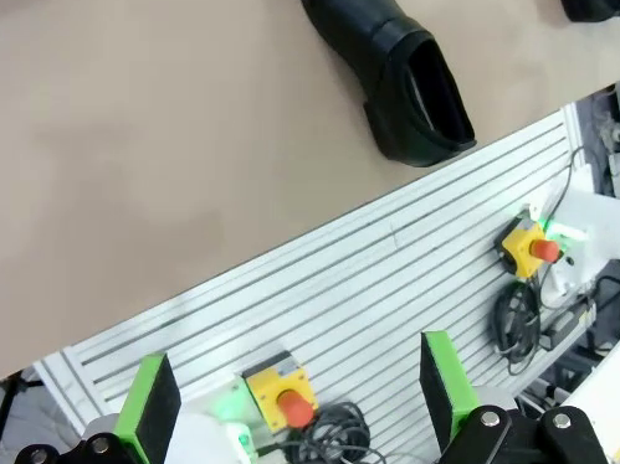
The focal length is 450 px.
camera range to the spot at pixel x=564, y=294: 838 millimeters
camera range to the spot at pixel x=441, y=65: 403 millimeters
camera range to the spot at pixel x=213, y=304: 564 millimeters
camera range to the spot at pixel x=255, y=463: 545 millimeters
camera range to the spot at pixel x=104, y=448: 96 millimeters
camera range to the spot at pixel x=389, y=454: 733 millimeters
